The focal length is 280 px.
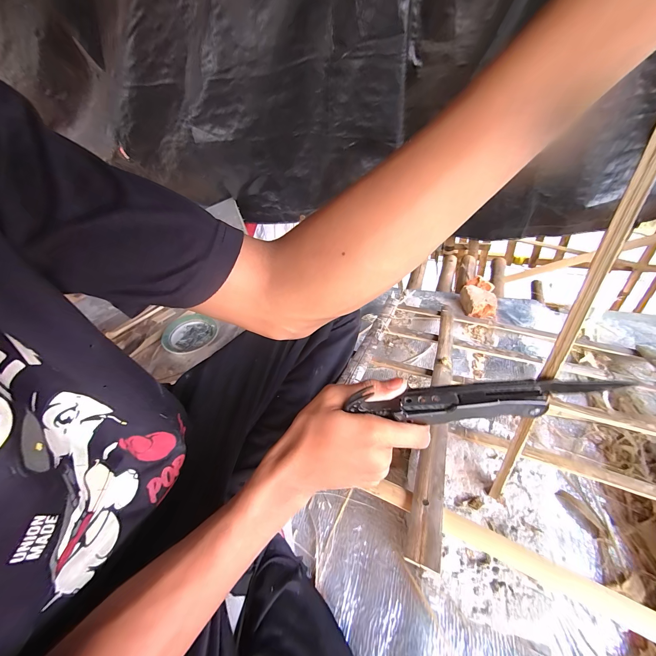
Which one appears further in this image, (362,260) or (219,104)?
(219,104)

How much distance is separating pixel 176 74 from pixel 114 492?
1.23 m

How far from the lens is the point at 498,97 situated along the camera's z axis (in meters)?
0.13

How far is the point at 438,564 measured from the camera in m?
0.23

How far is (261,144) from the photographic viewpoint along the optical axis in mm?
989

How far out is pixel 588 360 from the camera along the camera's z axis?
0.52 meters

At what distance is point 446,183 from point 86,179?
211 millimetres

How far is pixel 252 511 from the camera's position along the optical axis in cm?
22.6

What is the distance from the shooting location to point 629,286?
1.07 metres

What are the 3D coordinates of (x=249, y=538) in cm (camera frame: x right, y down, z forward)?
(-6.4, 17.0, 22.3)

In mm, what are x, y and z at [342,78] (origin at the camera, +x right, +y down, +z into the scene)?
(40, -712, 786)

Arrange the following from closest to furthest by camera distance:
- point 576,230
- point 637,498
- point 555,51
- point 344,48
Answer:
point 555,51 → point 637,498 → point 344,48 → point 576,230

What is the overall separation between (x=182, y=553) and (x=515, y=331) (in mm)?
645

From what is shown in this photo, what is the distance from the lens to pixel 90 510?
0.23m

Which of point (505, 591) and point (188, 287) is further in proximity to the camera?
point (505, 591)

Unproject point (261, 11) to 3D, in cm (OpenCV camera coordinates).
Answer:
(-16.8, -79.6, 69.3)

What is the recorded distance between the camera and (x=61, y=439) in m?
0.22

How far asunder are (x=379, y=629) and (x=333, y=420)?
27.6 centimetres

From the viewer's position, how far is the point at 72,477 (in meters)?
0.22

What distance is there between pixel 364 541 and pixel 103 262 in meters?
0.43

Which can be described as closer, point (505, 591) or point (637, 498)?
point (505, 591)

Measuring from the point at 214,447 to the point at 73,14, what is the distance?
1.50m

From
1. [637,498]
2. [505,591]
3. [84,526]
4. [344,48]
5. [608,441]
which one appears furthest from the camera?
[344,48]
